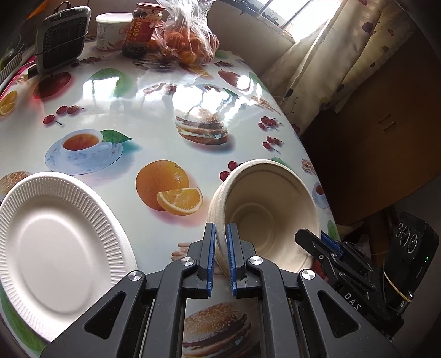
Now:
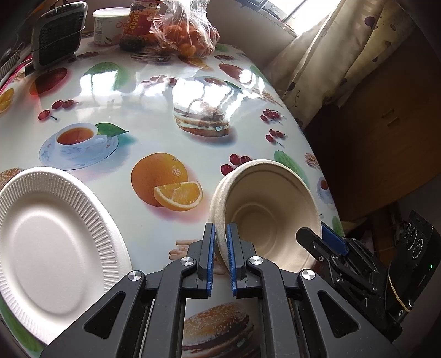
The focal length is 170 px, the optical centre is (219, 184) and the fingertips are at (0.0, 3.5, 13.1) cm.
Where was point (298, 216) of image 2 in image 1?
[297, 217]
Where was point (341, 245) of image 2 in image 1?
[336, 248]
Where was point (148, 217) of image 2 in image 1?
[153, 221]
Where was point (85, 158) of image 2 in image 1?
[90, 163]
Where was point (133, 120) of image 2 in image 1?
[137, 127]
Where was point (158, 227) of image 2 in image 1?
[161, 231]
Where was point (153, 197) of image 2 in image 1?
[156, 202]
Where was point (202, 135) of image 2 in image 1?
[202, 143]
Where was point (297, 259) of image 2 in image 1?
[296, 259]
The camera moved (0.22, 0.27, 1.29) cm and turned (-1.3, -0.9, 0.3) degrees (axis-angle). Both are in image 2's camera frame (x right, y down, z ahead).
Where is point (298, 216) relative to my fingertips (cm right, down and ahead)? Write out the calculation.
Same point in image 1: (297, 217)
Lens distortion: small
Without the rotation = (297, 217) rotated by (1.3, 0.9, -0.3) degrees = (300, 213)
Parallax in y = 213 - 216 = -3 px, too small to triangulate
Estimated depth ≈ 18.3 cm
Right of the camera ≈ 9.4 cm
Down from the camera ≈ 3.8 cm
Offset = (right, down, depth) - fingertips = (9.4, 3.8, 18.3) - (0.0, 3.5, 13.1) = (9.4, 0.3, 5.2) cm
Between the fingers? no
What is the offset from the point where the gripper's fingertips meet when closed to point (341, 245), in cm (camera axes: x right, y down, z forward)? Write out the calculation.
Same point in image 1: (336, 248)
Lens distortion: too large to triangulate
Estimated depth ≈ 14.9 cm
Right of the camera ≈ 14.1 cm
Down from the camera ≈ 7.0 cm
Offset = (right, down, depth) - fingertips = (14.1, 7.0, 14.9) - (0.0, 3.5, 13.1) = (14.1, 3.5, 1.8) cm
Between the fingers? no
